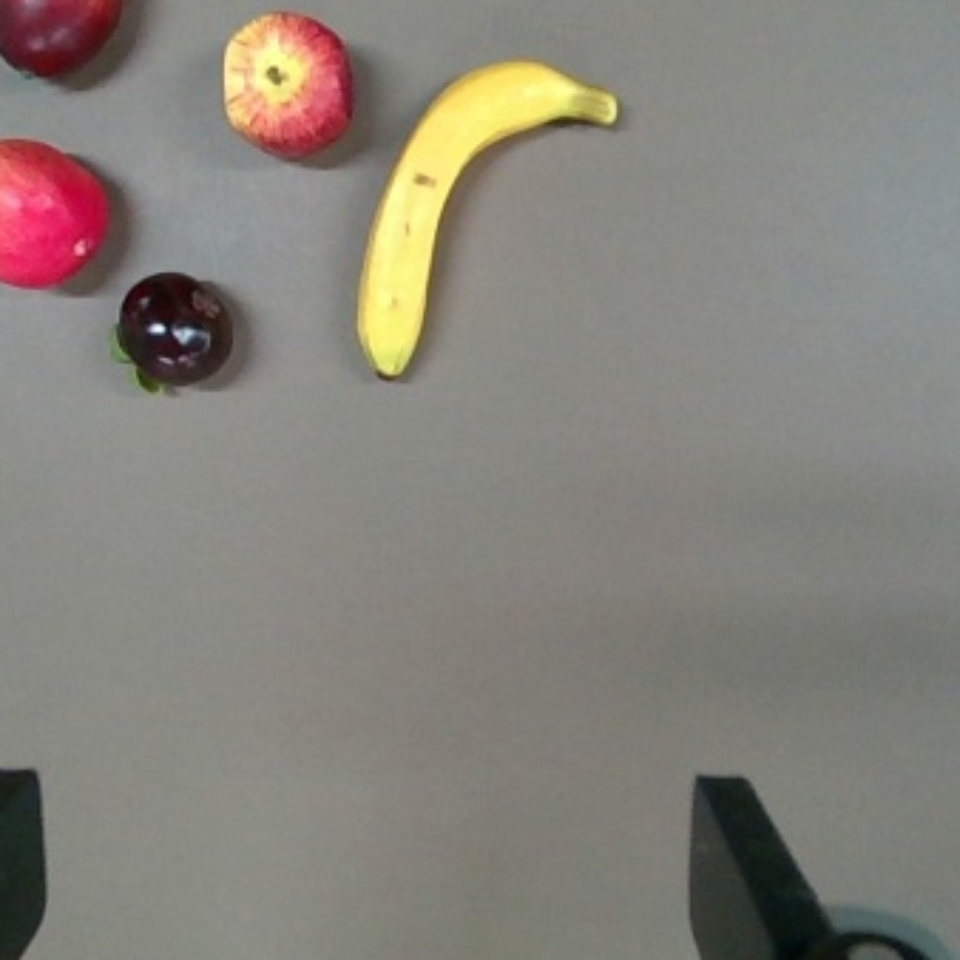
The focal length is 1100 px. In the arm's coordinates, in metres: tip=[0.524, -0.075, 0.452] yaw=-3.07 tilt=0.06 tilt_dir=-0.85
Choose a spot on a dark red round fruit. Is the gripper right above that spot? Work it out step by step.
Dark red round fruit: at (171, 319)
Spot straight below the gripper: (449, 493)
Error right in the image ≈ -0.140 m
Error up in the image ≈ 0.099 m
Image right, in the arm's axes = (cos(yaw), sin(yaw)) = (cos(-3.07), sin(-3.07)) = (-0.997, -0.072)
Image up, in the arm's axes = (-sin(yaw), cos(yaw)) = (0.072, -0.997)
Move = error right · image right + error up · image up = -0.140 · (-0.997, -0.072) + 0.099 · (0.072, -0.997) = (0.147, -0.089) m
Target = tip + move = (0.524, -0.075) + (0.147, -0.089) = (0.671, -0.164) m
Length of the move = √(0.147² + (-0.089)²) = 0.172 m
Lined up (within 0.02 m)? 0.172 ≥ 0.02, so no
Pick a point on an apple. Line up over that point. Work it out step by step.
Apple: at (291, 97)
Spot straight below the gripper: (449, 493)
Error right in the image ≈ -0.072 m
Error up in the image ≈ 0.207 m
Image right, in the arm's axes = (cos(yaw), sin(yaw)) = (cos(-3.07), sin(-3.07)) = (-0.997, -0.072)
Image up, in the arm's axes = (-sin(yaw), cos(yaw)) = (0.072, -0.997)
Move = error right · image right + error up · image up = -0.072 · (-0.997, -0.072) + 0.207 · (0.072, -0.997) = (0.087, -0.201) m
Target = tip + move = (0.524, -0.075) + (0.087, -0.201) = (0.611, -0.276) m
Length of the move = √(0.087² + (-0.201)²) = 0.219 m
Lined up before moving (within 0.02 m)? 0.219 ≥ 0.02, so no
